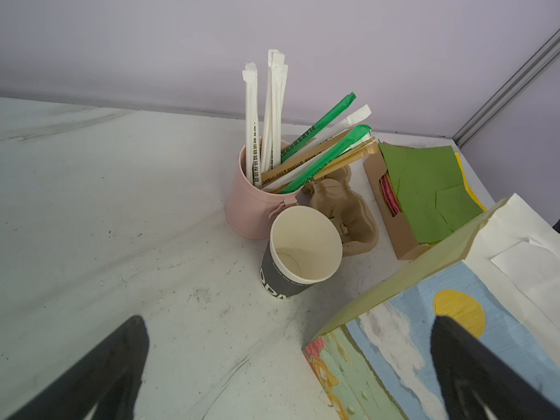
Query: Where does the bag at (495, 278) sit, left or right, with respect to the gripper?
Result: Right.
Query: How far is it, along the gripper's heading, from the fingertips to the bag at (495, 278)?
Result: 12.9 centimeters.
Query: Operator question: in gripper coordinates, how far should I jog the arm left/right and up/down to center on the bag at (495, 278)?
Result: Right by 18.9 centimeters and down by 11.1 centimeters.
